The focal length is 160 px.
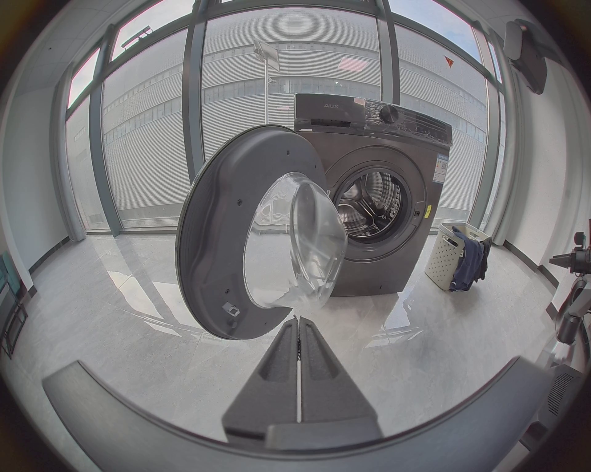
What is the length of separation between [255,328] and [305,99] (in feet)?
1.975

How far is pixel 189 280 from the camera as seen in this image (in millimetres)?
162

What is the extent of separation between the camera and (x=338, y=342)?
1.832 feet

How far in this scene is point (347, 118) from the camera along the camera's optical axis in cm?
39.4

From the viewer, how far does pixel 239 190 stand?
182 millimetres

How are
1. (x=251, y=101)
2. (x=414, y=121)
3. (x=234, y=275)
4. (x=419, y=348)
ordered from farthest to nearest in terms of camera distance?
1. (x=251, y=101)
2. (x=419, y=348)
3. (x=414, y=121)
4. (x=234, y=275)

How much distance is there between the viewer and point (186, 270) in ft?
0.522

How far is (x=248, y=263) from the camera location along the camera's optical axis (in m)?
0.229

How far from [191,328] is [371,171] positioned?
3.156 feet

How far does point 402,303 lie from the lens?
27.64 inches

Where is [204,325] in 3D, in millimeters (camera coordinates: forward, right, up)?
(194, -131, -130)

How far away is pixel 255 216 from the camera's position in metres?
0.221

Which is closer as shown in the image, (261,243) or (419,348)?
(261,243)

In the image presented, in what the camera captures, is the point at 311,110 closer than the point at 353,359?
Yes

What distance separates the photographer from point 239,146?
0.589 ft

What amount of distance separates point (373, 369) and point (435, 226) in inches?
68.06

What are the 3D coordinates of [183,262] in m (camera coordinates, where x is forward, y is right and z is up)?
(0.156, -0.125, -0.030)

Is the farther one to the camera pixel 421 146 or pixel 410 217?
pixel 410 217

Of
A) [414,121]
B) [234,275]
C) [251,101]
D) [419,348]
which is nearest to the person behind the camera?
[234,275]

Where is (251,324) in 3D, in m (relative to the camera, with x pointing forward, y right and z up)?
(0.266, -0.081, -0.163)

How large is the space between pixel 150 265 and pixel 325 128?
1.360 metres

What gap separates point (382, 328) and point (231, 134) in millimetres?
1572
